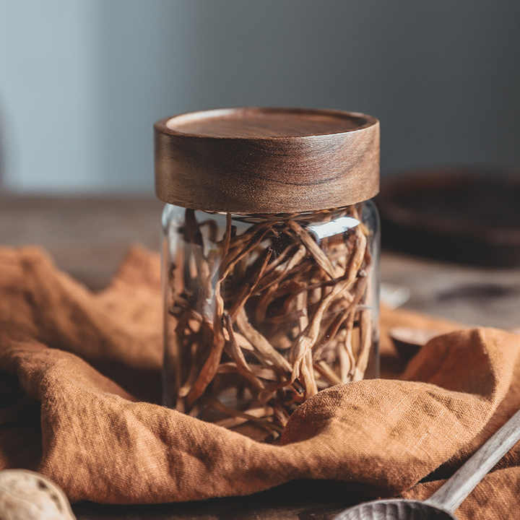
camera range to pixel column 373, row 432:
0.34 m
distance from camera to the bundle of dried roots at column 264, row 316:
0.37 m
distance camera to the glass storage jar at column 267, row 258:
0.36 m
